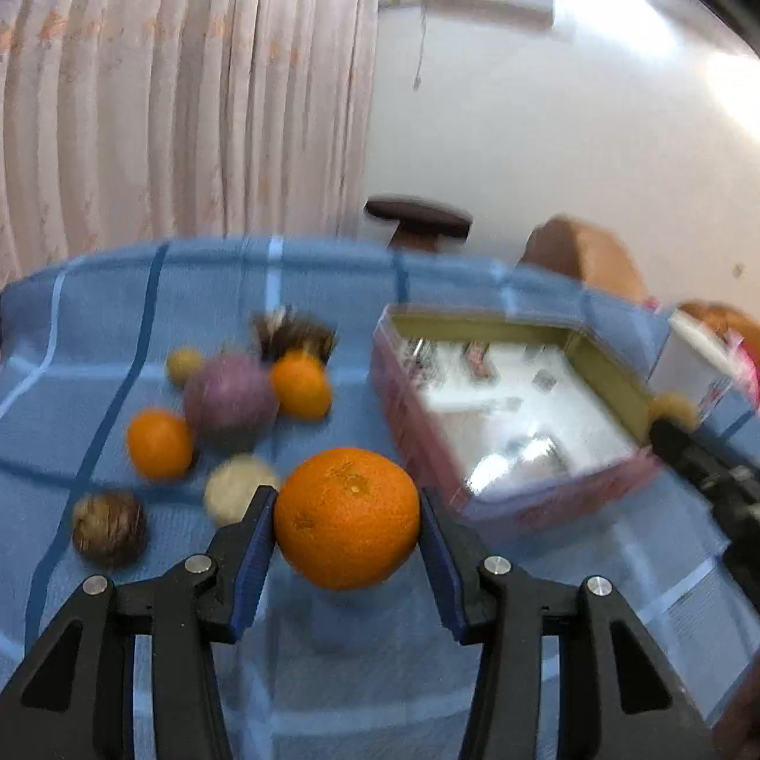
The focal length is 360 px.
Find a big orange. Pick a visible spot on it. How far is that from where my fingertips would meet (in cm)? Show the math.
Where the fingertips would meet: pixel (342, 496), depth ≈ 13.1 cm
Big orange: pixel (348, 505), depth ≈ 9.8 cm
Ahead = object depth - fingertip depth = 9.8 - 13.1 = -3.3 cm
Right of the fingertips ≈ 0.2 cm
Down from the fingertips ≈ -0.6 cm
Distance = √(ahead² + right² + down²) = √((-3.3)² + 0.2² + (-0.6)²) = 3.4 cm
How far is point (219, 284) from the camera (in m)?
0.27
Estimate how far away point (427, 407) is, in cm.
16.3
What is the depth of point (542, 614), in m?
0.06
